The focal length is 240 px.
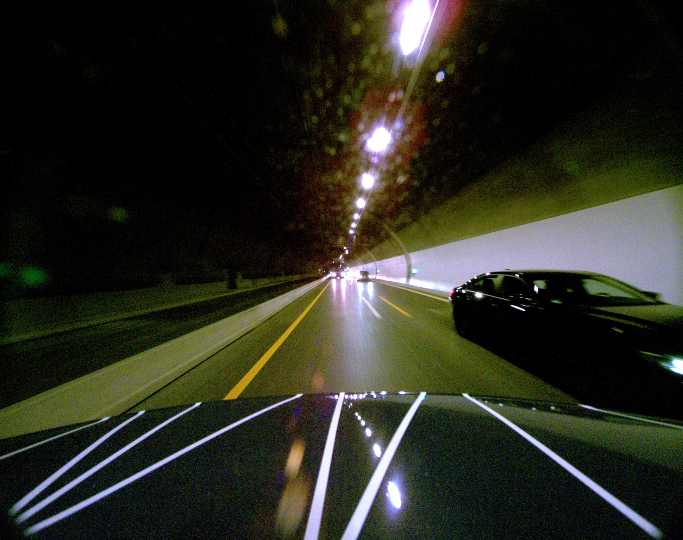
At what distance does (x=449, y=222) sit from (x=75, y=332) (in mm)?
15898

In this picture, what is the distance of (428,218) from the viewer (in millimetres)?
14850

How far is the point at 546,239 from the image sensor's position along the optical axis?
7.83 metres

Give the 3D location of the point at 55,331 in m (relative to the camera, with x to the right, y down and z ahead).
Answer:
(-8.72, 1.78, 7.28)

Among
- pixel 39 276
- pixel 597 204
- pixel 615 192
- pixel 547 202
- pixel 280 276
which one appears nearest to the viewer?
pixel 615 192

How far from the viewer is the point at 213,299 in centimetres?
1549

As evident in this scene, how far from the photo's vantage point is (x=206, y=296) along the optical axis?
53.8ft

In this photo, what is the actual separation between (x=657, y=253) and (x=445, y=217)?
27.6ft

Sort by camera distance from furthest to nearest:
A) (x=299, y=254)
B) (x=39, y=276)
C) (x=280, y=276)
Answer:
1. (x=299, y=254)
2. (x=280, y=276)
3. (x=39, y=276)

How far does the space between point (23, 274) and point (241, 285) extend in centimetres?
1594

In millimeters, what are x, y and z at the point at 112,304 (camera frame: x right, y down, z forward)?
(-9840, 1371, 10262)

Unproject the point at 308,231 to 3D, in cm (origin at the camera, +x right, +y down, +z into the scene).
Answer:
(-526, -624, 3672)

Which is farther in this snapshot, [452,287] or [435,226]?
[435,226]

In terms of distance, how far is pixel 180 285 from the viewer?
14.8 meters

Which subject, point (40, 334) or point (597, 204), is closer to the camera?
point (597, 204)

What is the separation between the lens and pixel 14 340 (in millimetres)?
6368

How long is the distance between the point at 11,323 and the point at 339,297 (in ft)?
39.9

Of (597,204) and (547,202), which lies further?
(547,202)

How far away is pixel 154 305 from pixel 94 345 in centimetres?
725

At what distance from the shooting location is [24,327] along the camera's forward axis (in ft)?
24.0

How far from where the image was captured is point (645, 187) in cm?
506

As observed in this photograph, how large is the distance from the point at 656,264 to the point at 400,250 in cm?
2033

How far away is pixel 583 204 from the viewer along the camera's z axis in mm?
6387
